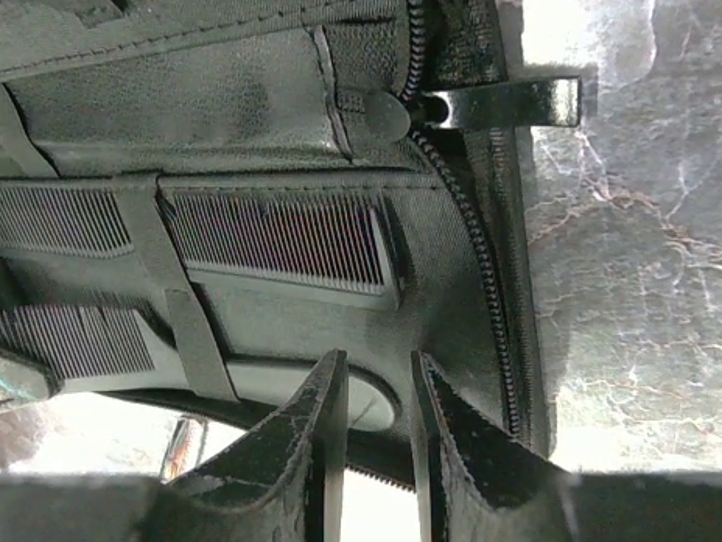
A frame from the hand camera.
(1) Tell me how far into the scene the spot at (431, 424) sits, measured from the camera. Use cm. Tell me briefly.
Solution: The distance from the camera to the spot at (431, 424) is 10.5 cm.
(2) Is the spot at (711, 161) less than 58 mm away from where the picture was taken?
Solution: no
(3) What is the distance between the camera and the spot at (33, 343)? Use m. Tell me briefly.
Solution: The spot at (33, 343) sits 0.228 m from the camera.
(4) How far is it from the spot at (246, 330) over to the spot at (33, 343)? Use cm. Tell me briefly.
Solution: Between the spot at (246, 330) and the spot at (33, 343), the distance is 10.1 cm.
